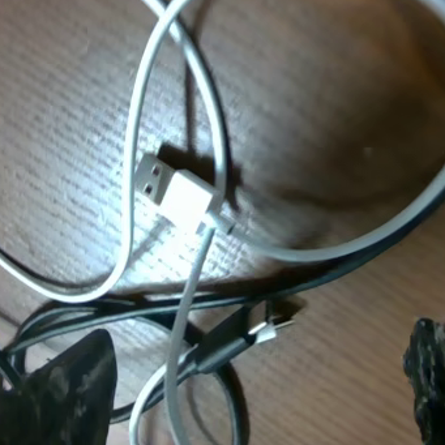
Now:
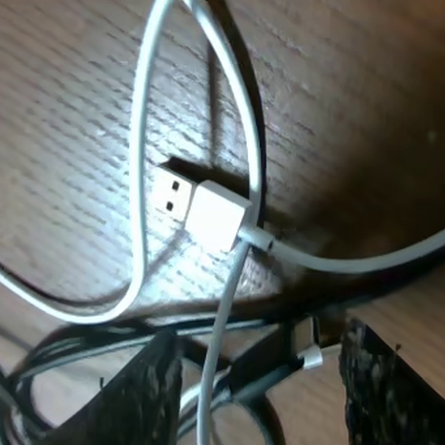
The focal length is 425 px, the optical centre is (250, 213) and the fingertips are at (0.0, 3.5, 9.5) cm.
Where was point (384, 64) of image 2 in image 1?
[329, 94]
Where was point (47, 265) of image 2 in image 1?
[43, 252]
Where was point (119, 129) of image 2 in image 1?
[113, 136]
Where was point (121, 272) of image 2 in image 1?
[109, 259]
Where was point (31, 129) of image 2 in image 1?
[37, 134]
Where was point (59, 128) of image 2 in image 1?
[61, 133]
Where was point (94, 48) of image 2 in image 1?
[95, 69]
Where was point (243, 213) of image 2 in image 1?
[210, 199]
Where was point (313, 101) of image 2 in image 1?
[273, 120]
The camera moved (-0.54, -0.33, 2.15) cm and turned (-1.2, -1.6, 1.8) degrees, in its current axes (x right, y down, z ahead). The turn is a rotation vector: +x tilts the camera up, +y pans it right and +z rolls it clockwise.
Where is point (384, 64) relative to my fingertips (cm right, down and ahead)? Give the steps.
Match in image 1: (329, 94)
Lens distortion: small
Without the rotation = (329, 94) rotated by (1.2, 1.6, -1.8) degrees = (338, 81)
Shift in x = 338 - 384 = -46 px
Pixels from centre = 338 - 250 = 88 px
Depth = (focal length · move right - pixels from centre · move ahead) / shift = (425 · (-0.54) - 88 · 2.15) / (-46) = (-229.5 - 189.2) / (-46) = -418.7 / (-46) = 9.1 cm
Right of the camera = (x - centre x) · depth / focal length = (384 - 250) · 9.1 / 425 = 2.9 cm
Down from the camera = (y - centre y) · depth / focal length = (64 - 213) · 9.1 / 425 = -3.2 cm
Offset = (right, down, depth) - fingertips = (2.9, -3.2, 9.1) - (0.0, 3.5, 9.5) = (2.9, -6.7, -0.4) cm
Between the fingers? no
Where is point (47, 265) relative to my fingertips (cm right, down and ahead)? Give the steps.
Match in image 1: (43, 252)
Lens distortion: small
Without the rotation = (43, 252) rotated by (1.2, 1.6, -1.8) degrees = (59, 249)
Shift in y = 249 - 265 = -16 px
Pixels from centre = 249 - 213 = 36 px
Depth = (focal length · move down - pixels from centre · move ahead) / shift = (425 · (-0.33) - 36 · 2.15) / (-16) = (-140.25 - 77.4) / (-16) = -217.65 / (-16) = 13.6 cm
Right of the camera = (x - centre x) · depth / focal length = (47 - 250) · 13.6 / 425 = -6.5 cm
Down from the camera = (y - centre y) · depth / focal length = (265 - 213) · 13.6 / 425 = 1.7 cm
Offset = (right, down, depth) - fingertips = (-6.5, 1.7, 13.6) - (0.0, 3.5, 9.5) = (-6.5, -1.8, 4.1) cm
Between the fingers? no
